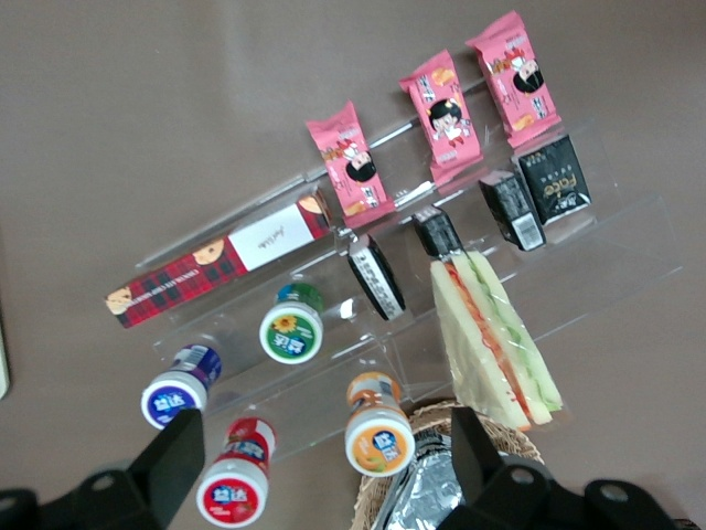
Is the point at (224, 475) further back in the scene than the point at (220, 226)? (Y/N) N
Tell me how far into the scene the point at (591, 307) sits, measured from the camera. Depth: 55.6cm.
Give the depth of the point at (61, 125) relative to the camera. The point at (61, 125) sits about 48.4cm away.
